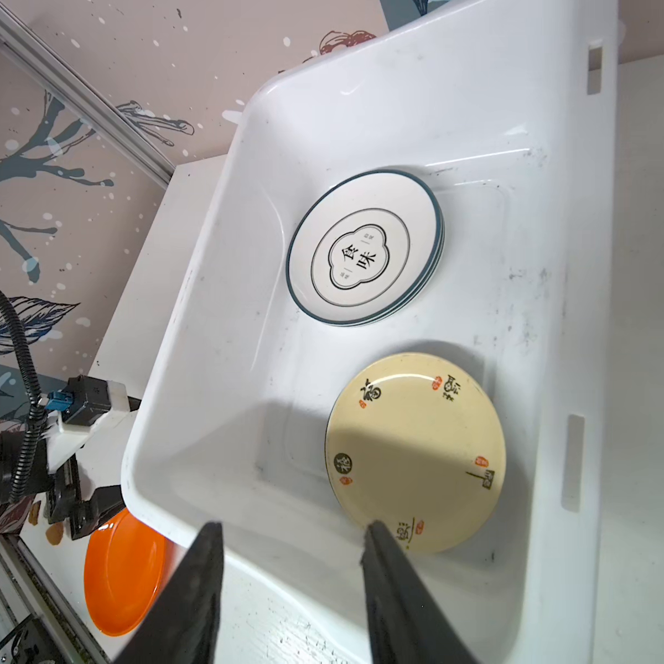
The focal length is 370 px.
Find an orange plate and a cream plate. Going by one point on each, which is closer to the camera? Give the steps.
Orange plate: pixel (126, 547), depth ≈ 48.1 cm
Cream plate: pixel (414, 448), depth ≈ 32.1 cm
Depths: 32.1 < 48.1
Answer: cream plate
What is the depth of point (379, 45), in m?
0.33
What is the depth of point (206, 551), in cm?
8.1
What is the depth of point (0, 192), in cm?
61.8
